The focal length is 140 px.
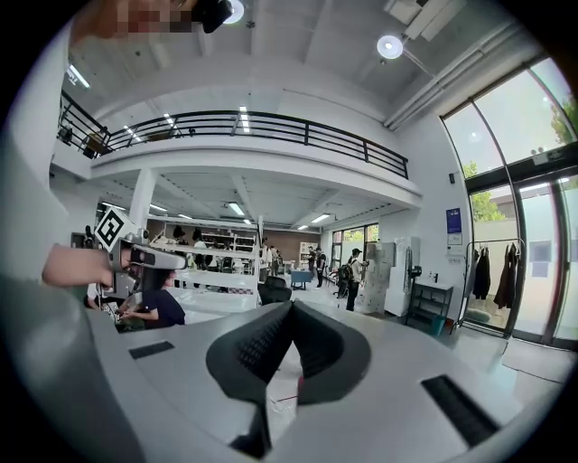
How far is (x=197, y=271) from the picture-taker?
7.214 feet

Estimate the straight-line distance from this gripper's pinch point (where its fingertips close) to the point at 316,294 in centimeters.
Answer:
558.4

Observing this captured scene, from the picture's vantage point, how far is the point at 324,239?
6.397 meters

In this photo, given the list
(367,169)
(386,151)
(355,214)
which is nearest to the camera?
(367,169)

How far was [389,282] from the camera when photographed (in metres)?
2.923

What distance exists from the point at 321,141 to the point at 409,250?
2.787 m

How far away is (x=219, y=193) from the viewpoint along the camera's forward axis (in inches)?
150.44

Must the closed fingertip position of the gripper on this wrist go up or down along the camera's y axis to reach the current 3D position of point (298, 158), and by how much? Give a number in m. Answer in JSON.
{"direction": "up", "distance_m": 1.330}

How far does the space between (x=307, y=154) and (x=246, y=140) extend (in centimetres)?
105.6

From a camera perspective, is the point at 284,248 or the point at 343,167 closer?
the point at 343,167

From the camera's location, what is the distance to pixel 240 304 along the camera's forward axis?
2.104 m

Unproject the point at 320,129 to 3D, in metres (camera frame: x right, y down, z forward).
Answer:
(0.670, -2.322, 2.635)

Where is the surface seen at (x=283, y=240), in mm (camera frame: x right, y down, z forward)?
(-341, 403, 6190)

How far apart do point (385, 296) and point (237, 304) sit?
11.722 ft

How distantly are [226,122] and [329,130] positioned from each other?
2.304 m

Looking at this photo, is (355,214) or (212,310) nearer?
(212,310)

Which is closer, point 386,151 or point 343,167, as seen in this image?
point 343,167

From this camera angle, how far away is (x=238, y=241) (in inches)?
231.19

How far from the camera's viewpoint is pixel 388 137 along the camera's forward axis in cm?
323.2

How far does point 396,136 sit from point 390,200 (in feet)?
9.306

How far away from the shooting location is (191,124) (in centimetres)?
218.8

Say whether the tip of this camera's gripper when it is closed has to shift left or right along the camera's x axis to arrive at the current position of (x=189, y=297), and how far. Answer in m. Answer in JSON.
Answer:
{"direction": "left", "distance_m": 1.858}

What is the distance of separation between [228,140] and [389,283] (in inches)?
182.97

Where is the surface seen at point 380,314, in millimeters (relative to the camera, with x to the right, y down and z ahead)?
(2405, 2191, 2934)

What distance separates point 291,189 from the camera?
3454 millimetres

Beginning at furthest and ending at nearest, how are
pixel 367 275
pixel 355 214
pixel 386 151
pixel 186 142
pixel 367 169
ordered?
1. pixel 355 214
2. pixel 367 275
3. pixel 386 151
4. pixel 367 169
5. pixel 186 142

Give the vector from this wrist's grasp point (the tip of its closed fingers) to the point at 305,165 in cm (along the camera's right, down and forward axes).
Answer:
(26.9, -121.8, 211.2)
